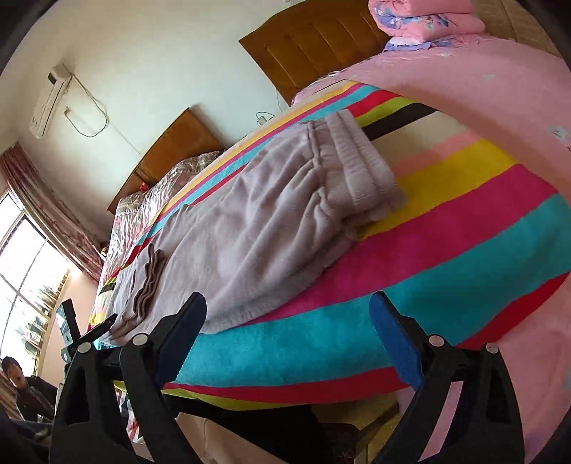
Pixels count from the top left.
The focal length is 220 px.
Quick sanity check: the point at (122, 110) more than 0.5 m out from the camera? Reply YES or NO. YES
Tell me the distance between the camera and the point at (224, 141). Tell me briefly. Depth: 1.64 m.
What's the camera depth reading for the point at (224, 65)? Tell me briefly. That's 1.20 m.
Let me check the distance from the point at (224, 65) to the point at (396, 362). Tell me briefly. Around 1.80 m.
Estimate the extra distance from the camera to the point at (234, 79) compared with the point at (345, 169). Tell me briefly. Roughly 1.12 m.
